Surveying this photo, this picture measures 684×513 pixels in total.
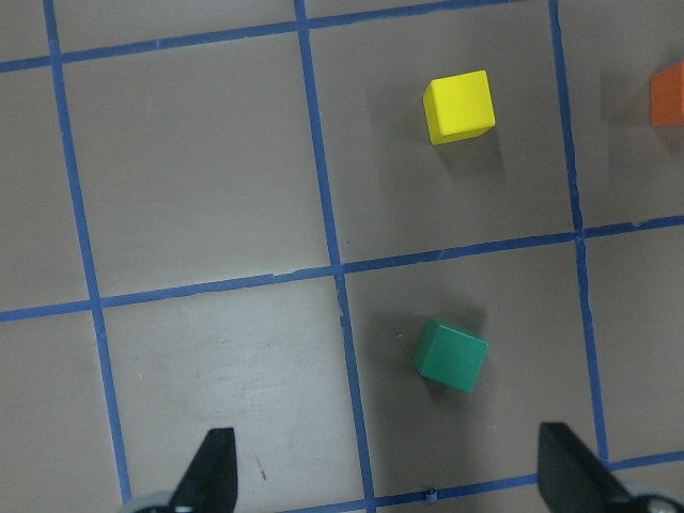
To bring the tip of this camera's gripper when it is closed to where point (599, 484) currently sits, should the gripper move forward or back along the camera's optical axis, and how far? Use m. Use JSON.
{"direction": "back", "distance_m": 0.048}

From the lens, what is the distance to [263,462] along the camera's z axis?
19.51 inches

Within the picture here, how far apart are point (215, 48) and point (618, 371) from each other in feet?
1.675

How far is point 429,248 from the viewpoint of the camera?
0.490 meters

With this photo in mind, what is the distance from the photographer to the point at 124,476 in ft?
1.619

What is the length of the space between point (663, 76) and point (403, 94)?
24.5 cm

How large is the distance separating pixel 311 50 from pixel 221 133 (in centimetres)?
11.8

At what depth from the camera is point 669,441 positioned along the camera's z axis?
1.647ft

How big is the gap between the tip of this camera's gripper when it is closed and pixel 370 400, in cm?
34.5

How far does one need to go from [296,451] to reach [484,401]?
0.639 ft

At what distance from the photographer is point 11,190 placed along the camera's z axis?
18.92 inches

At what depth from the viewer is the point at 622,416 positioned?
1.641 feet

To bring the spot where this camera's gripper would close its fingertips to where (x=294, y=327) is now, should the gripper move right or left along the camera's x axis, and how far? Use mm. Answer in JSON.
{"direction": "left", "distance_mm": 62}

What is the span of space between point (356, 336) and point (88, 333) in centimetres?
26.4

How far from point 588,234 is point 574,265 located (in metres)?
0.034

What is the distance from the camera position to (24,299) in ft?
1.591

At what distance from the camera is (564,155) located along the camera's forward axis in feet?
1.602

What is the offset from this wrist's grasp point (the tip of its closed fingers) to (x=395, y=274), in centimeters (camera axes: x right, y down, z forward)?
(3.8, -4.2, 33.0)

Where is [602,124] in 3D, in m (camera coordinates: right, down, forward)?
(0.254, -0.132, 0.488)

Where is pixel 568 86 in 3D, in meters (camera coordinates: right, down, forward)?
(0.219, -0.169, 0.486)

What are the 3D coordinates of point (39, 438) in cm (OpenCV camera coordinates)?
(-30.4, 17.9, 49.1)

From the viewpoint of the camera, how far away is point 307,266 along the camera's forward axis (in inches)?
19.23
